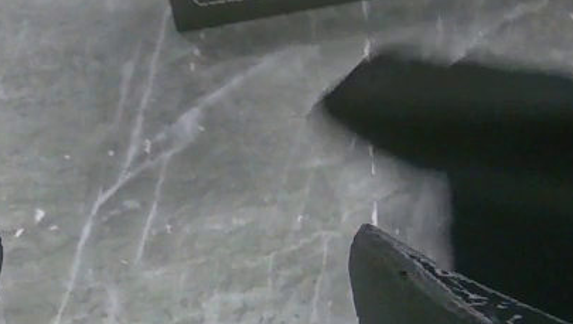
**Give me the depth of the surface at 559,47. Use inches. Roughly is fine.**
17in.

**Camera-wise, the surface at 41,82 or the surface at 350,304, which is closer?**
The surface at 41,82.

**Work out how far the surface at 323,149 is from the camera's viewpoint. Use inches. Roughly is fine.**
14in.

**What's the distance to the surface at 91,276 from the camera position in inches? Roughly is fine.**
12in.

